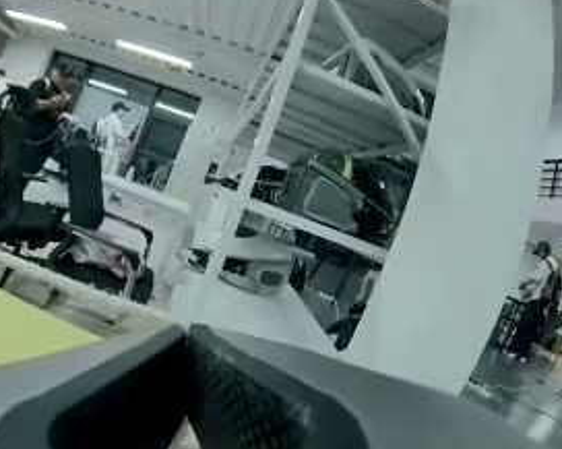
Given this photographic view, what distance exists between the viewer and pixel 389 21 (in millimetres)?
1084

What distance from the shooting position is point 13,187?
1.177 meters

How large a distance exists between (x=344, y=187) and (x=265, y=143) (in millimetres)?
321

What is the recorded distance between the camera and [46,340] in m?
0.451

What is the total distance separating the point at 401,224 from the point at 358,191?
7.74 inches

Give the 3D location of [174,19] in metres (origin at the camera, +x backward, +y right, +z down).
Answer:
(-3.363, -1.273, -2.672)

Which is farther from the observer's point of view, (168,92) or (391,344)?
(168,92)

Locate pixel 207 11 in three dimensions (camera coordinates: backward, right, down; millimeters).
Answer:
(-3025, -733, -2449)

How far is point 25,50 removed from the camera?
3367 millimetres

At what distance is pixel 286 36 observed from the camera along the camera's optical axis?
1405 millimetres

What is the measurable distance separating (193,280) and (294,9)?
4.036 feet

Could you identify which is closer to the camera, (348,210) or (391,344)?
(391,344)

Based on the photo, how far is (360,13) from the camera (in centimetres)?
108.4

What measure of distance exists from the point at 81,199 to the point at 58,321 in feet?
2.996

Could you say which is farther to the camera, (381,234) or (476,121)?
(381,234)

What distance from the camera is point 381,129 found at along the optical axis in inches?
45.66

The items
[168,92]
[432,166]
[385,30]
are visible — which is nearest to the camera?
[432,166]

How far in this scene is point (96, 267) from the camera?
51.44 inches

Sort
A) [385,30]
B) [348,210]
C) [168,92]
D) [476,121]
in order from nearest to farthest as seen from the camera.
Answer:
[476,121] → [348,210] → [385,30] → [168,92]

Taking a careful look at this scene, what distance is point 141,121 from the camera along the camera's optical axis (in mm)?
4146

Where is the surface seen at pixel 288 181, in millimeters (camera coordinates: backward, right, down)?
(-1166, 30, -158)

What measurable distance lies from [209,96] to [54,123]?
2.641 metres

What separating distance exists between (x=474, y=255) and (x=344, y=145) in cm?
99.7
